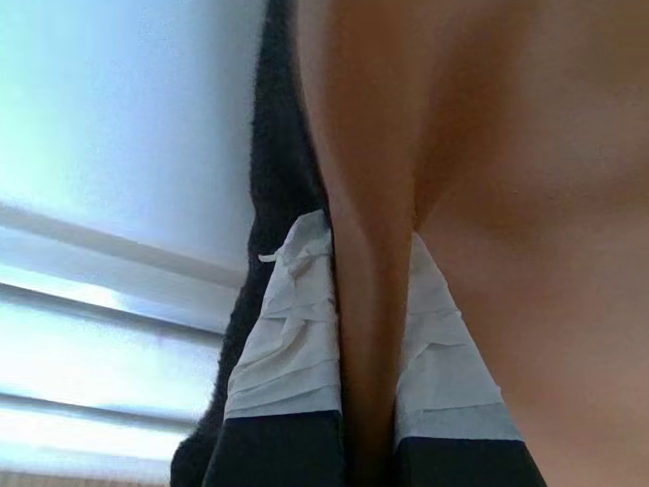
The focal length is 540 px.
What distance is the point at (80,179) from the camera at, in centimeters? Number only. 18.6
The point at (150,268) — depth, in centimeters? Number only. 20.5
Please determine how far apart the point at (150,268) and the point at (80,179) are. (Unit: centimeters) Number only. 4.2
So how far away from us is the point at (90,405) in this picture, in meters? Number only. 0.207
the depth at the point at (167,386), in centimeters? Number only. 21.8
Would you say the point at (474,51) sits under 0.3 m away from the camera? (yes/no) Yes
